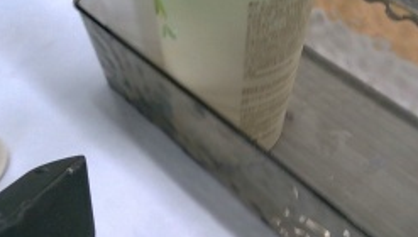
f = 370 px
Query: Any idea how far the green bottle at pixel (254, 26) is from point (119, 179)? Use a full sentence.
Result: The distance from the green bottle at pixel (254, 26) to point (119, 179) is 0.147 m.
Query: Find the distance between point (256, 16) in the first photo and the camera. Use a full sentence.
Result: The camera is separated from point (256, 16) in the first photo by 0.152 m.
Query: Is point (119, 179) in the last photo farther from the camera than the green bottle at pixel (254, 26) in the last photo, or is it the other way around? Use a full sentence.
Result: For point (119, 179) in the last photo versus the green bottle at pixel (254, 26) in the last photo, the deeper object is point (119, 179) in the last photo.
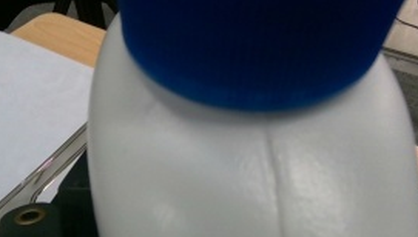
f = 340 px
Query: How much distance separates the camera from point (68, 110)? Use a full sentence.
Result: Point (68, 110) has a depth from the camera of 0.323 m.
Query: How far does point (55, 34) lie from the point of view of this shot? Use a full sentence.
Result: Along the camera's viewing axis, point (55, 34) is 0.439 m out.
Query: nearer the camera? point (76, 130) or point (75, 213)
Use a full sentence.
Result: In the comparison between point (76, 130) and point (75, 213), the closer to the camera is point (75, 213).
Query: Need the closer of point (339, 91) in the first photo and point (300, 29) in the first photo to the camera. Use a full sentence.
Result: Point (339, 91) in the first photo and point (300, 29) in the first photo differ in depth, and the closer of them is point (300, 29) in the first photo.
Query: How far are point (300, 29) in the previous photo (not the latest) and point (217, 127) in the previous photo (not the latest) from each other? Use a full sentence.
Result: The segment joining point (300, 29) in the previous photo (not the latest) and point (217, 127) in the previous photo (not the latest) has a length of 0.063 m.
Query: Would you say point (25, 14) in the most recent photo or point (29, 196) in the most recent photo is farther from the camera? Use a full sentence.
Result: Comparing point (25, 14) in the most recent photo with point (29, 196) in the most recent photo, the object at greater depth is point (25, 14) in the most recent photo.
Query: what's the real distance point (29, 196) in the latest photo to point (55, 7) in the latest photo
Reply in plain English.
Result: Straight-line distance, point (29, 196) in the latest photo to point (55, 7) in the latest photo: 1.372 m.
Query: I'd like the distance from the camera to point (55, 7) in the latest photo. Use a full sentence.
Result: From the lens, point (55, 7) in the latest photo is about 1.343 m away.
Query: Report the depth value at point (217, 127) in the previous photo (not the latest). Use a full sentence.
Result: The camera sees point (217, 127) in the previous photo (not the latest) at a depth of 0.191 m.
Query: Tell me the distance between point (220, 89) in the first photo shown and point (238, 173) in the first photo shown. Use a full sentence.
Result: Point (220, 89) in the first photo shown and point (238, 173) in the first photo shown sit about 0.051 m from each other.
